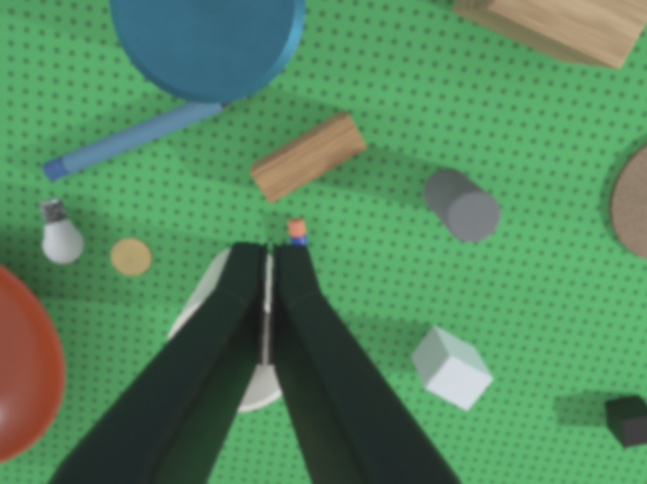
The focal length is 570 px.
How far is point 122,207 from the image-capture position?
342mm

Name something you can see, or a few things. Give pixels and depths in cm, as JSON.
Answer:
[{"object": "block", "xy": [307, 155], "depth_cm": 31.6}, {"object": "bulb", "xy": [60, 232], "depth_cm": 32.5}, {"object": "cylinder", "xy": [461, 205], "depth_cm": 30.1}, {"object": "coin", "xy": [130, 256], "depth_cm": 35.1}, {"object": "marker", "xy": [129, 138], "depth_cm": 31.6}]

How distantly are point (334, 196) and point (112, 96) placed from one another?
14.4 cm

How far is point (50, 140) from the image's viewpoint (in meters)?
0.32

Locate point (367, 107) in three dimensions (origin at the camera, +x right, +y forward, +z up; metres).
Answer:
(0.025, 0.331, 0.079)

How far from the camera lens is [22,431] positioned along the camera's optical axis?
364 mm

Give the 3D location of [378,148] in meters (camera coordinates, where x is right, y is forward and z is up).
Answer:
(0.032, 0.340, 0.056)

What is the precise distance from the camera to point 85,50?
308mm

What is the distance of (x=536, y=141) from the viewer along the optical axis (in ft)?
1.14

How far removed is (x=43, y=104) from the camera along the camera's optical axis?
0.32 meters

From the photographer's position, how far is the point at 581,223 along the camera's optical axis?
0.37 m

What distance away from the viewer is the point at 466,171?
350mm
